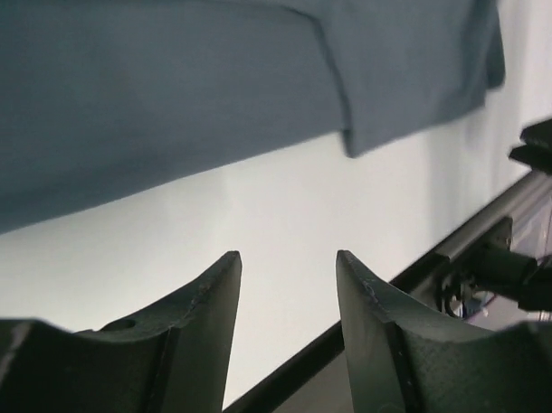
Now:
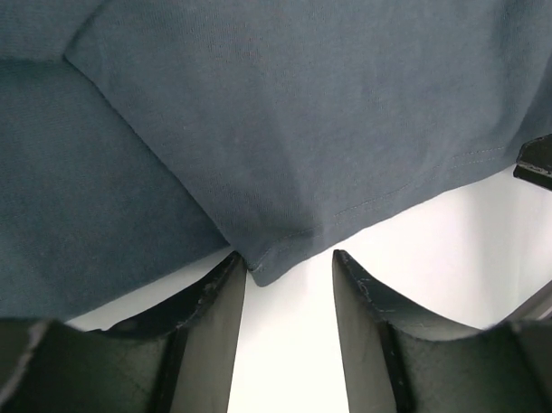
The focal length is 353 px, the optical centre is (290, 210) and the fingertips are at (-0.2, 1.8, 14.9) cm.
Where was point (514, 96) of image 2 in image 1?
[470, 74]
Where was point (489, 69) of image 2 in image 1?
[458, 57]
